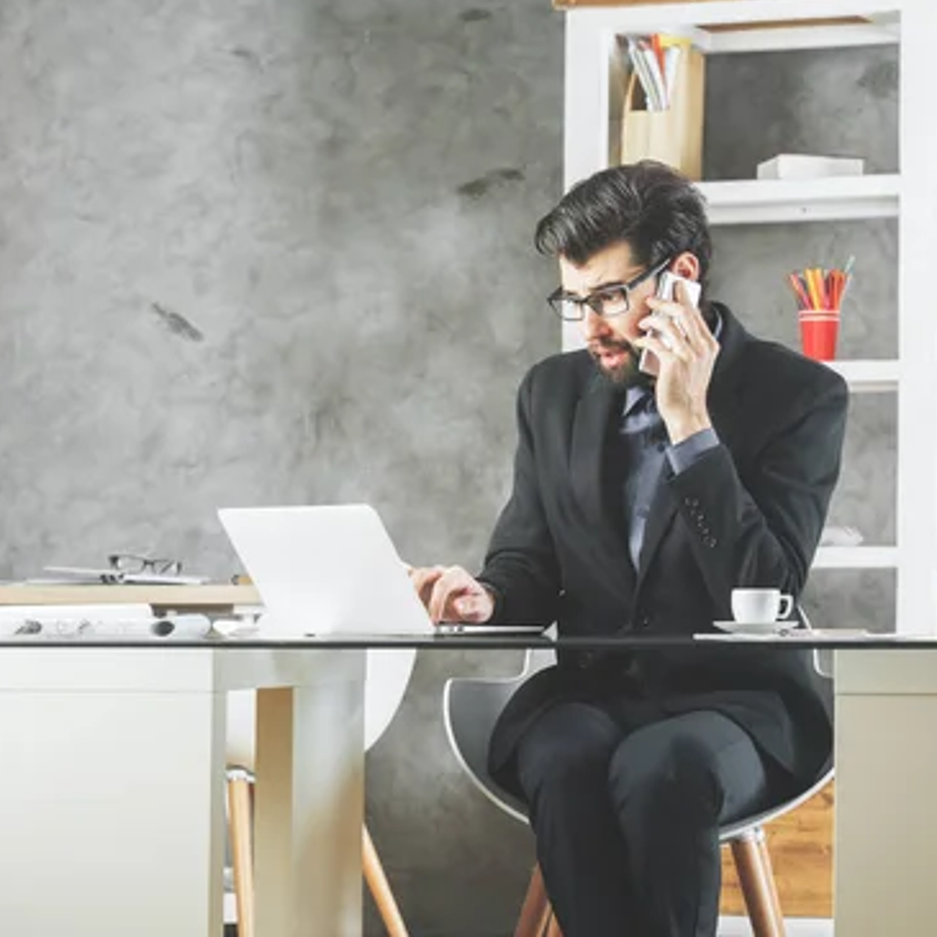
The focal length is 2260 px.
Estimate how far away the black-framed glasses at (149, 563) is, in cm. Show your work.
Edges: (108, 565), (182, 565)
Actual size ≈ 16.8 cm
Size in the image = 182 - 108 = 74 px
Depth = focal length × actual size / size in the image = 2260 × 16.8 / 74 = 513.1 cm
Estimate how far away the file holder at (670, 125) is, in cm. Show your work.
Edges: (687, 45), (681, 174)
Actual size ≈ 26.2 cm
Size in the image = √((687 - 681)² + (174 - 45)²) = 129 px
Depth = focal length × actual size / size in the image = 2260 × 26.2 / 129 = 459.0 cm
